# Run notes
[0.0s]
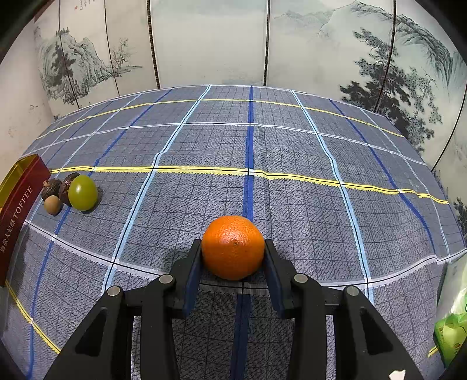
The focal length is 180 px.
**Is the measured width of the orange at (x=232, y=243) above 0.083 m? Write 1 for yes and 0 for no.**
0

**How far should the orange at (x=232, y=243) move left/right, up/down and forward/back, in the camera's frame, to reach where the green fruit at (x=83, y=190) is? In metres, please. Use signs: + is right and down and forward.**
(-0.145, -0.032, 0.035)

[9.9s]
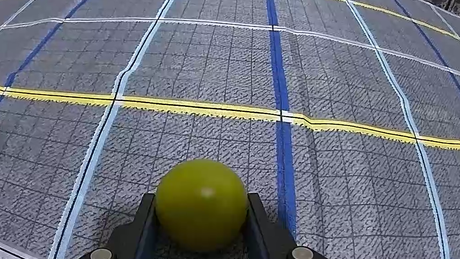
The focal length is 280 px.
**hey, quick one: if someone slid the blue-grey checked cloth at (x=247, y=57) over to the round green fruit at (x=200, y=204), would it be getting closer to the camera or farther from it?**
closer

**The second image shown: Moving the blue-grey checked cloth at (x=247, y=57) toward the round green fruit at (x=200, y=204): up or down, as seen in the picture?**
down

